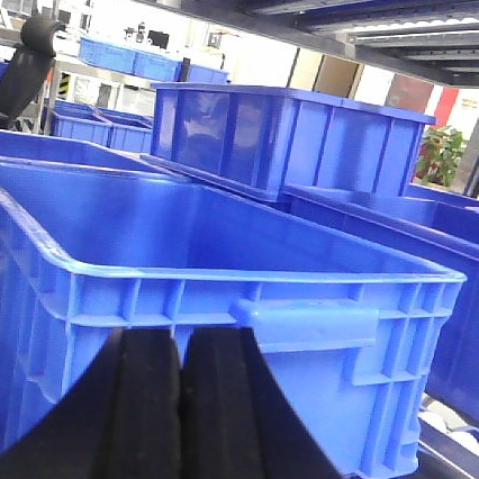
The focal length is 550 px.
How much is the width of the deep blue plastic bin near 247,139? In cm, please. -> roughly 14.0 cm
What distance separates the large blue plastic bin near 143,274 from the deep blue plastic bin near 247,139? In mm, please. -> roughly 624 mm
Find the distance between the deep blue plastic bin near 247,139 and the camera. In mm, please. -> roughly 878 mm
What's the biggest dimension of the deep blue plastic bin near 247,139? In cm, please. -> roughly 49.5 cm
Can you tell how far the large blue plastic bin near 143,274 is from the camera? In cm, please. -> roughly 28.4 cm
